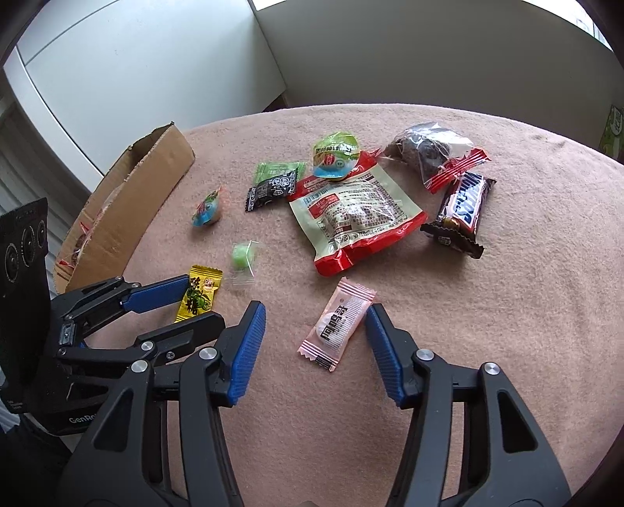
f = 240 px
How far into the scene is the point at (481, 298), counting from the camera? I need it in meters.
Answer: About 0.108 m.
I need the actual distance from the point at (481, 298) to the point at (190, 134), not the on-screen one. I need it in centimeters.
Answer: About 47.0 cm.
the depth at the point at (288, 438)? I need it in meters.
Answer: About 0.097 m.
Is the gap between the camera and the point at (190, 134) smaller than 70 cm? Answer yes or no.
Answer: Yes.
